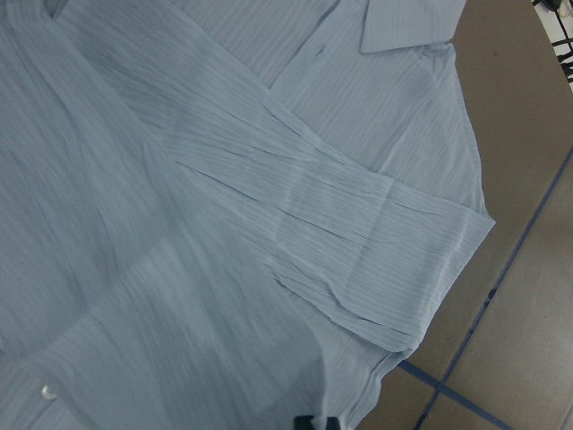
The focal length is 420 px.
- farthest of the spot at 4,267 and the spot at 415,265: The spot at 415,265
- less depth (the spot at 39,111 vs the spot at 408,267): The spot at 39,111
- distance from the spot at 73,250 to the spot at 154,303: 5.2 cm
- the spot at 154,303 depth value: 22.8 cm
